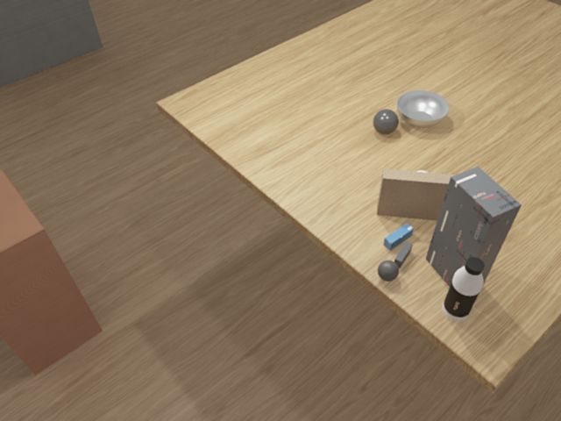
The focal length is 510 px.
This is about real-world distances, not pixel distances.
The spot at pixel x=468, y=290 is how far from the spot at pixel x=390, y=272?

Around 0.16 m

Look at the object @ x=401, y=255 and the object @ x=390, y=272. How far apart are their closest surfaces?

Around 0.01 m

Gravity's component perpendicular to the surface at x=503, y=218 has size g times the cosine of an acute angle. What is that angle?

Around 90°

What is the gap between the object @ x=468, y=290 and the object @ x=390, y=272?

Around 0.10 m

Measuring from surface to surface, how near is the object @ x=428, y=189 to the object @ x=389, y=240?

Around 0.04 m

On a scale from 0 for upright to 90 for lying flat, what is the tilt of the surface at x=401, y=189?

Around 0°

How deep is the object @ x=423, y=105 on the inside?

Around 0.04 m

